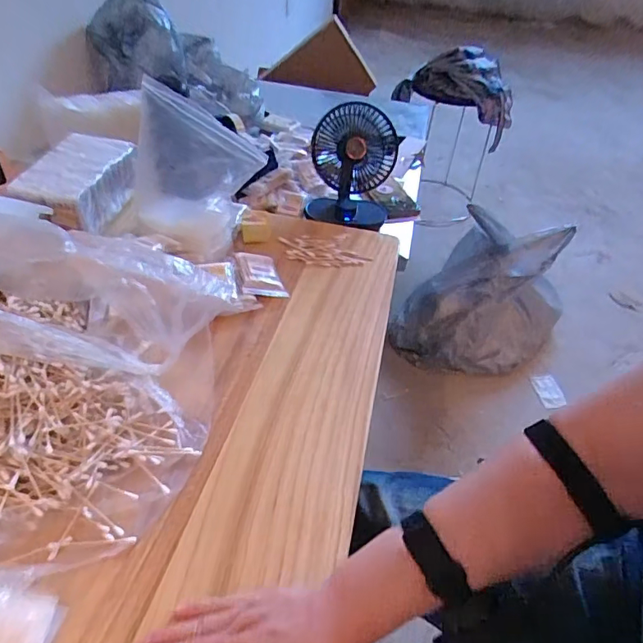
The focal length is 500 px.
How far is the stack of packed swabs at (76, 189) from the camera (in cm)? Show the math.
Edges: (0, 189), (133, 189)
Actual span: about 21.4 cm
Span in the image = 133 - 0 = 133 px
Depth = focal length * actual span / span in the image = 500 * 21.4 / 133 = 80.5 cm
